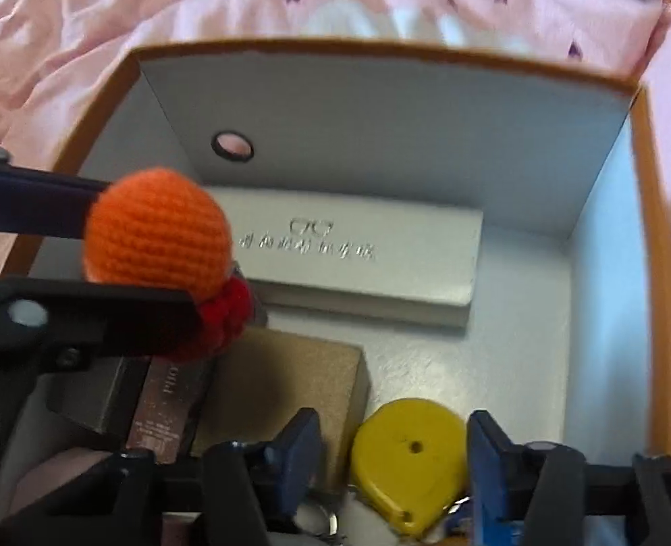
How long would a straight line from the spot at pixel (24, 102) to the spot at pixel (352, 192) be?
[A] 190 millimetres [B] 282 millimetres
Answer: B
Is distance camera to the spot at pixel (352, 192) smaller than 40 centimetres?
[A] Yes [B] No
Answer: A
